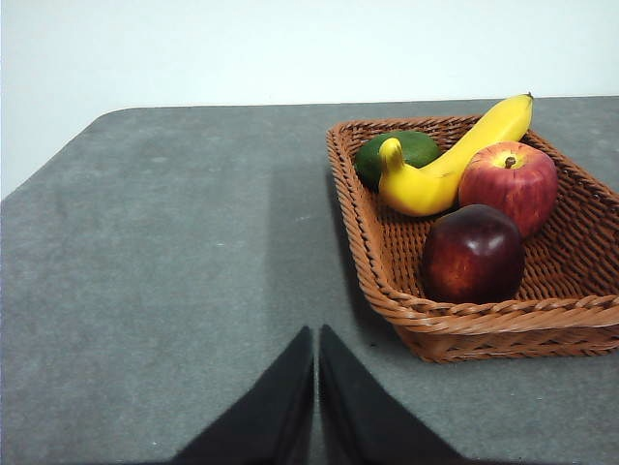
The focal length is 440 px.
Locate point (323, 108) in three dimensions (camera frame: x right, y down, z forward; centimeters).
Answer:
(1.0, -19.7, 69.2)

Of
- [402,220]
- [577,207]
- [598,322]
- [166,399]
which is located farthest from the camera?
[402,220]

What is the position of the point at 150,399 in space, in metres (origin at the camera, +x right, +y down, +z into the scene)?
(-0.091, 0.091, 0.243)

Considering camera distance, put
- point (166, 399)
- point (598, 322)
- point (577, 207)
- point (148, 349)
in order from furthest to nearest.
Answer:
point (577, 207) > point (148, 349) > point (166, 399) > point (598, 322)

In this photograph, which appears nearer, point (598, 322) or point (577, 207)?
point (598, 322)

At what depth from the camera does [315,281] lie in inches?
12.87

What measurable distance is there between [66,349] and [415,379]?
0.698 ft

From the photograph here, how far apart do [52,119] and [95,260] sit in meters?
0.45

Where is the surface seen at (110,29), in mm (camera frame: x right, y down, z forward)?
(-292, -288, 625)

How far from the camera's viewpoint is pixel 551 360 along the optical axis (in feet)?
0.87

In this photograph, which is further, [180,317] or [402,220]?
[402,220]

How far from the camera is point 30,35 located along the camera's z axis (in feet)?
2.03

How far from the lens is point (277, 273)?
0.34 metres

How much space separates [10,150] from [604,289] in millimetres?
811

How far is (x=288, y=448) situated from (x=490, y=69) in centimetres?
73.5

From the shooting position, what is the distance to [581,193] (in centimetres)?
32.8

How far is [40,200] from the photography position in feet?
1.42

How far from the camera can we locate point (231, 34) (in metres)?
0.64

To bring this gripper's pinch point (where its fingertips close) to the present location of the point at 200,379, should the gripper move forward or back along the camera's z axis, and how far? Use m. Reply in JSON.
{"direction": "forward", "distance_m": 0.131}

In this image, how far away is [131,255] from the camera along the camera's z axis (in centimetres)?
35.6

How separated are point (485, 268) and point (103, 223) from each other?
32.3 cm

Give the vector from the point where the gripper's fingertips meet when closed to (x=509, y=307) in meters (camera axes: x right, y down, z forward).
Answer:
(0.091, 0.006, 0.089)

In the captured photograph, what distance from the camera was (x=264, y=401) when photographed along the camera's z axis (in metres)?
0.08

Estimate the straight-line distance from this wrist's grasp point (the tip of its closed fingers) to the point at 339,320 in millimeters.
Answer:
173

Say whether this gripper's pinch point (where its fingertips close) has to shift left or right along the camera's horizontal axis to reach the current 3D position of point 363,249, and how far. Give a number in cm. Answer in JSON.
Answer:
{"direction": "right", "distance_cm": 2.6}

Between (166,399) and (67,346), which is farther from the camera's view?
(67,346)

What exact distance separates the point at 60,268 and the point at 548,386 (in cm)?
34.6
